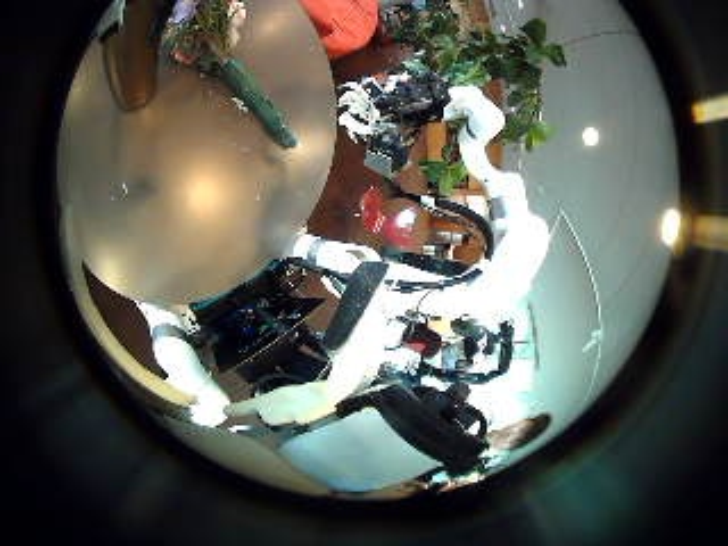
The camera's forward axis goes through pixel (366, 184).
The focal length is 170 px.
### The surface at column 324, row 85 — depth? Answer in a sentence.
By my estimate, the surface at column 324, row 85 is 54.8 centimeters from the camera.

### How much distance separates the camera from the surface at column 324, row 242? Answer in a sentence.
The z-distance from the camera to the surface at column 324, row 242 is 47.2 centimeters.

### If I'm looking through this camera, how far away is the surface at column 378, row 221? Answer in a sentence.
Relative to the camera, the surface at column 378, row 221 sits at a depth of 181.4 centimeters.

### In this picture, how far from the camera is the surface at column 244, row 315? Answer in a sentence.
Seen from the camera, the surface at column 244, row 315 lies at a depth of 33.3 centimeters.

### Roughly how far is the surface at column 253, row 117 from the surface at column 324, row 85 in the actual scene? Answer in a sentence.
From the surface at column 253, row 117 to the surface at column 324, row 85 it is 30.1 centimeters.

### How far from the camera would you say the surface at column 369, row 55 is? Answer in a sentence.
In camera coordinates, the surface at column 369, row 55 has a depth of 231.8 centimeters.

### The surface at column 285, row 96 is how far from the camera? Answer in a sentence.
The range from the camera to the surface at column 285, row 96 is 41.9 centimeters.

